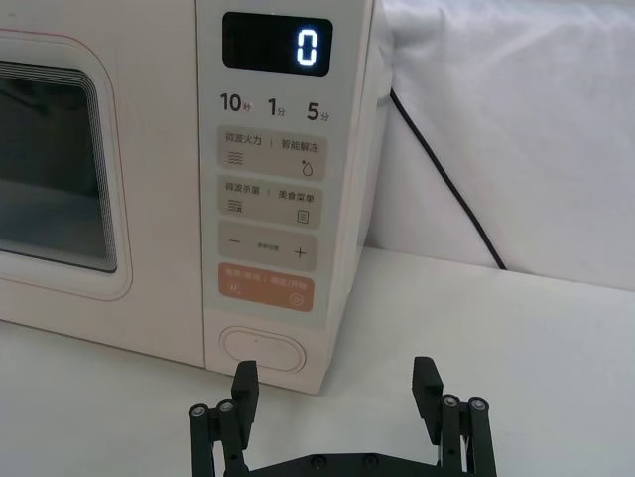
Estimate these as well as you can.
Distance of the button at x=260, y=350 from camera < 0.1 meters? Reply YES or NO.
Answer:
NO
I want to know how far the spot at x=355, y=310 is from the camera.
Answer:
~0.373 meters
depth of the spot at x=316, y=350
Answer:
~0.239 meters
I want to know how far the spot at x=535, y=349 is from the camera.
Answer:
~0.339 meters
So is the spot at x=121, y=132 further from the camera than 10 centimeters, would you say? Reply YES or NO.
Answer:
YES
